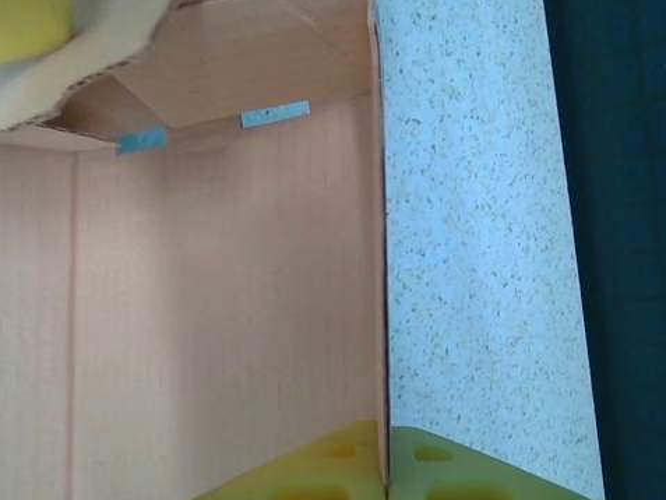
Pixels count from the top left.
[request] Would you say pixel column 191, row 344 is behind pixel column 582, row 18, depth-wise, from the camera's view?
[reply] No
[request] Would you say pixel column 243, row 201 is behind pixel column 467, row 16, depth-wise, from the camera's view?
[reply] No
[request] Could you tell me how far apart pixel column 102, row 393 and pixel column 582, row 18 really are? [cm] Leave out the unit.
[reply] 41.6
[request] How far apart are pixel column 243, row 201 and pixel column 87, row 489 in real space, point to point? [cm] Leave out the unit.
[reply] 8.1
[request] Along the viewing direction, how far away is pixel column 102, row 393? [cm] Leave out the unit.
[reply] 13.8
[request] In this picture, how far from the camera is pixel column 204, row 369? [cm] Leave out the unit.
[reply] 13.2
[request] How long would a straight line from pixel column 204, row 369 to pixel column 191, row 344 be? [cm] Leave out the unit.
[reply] 0.7
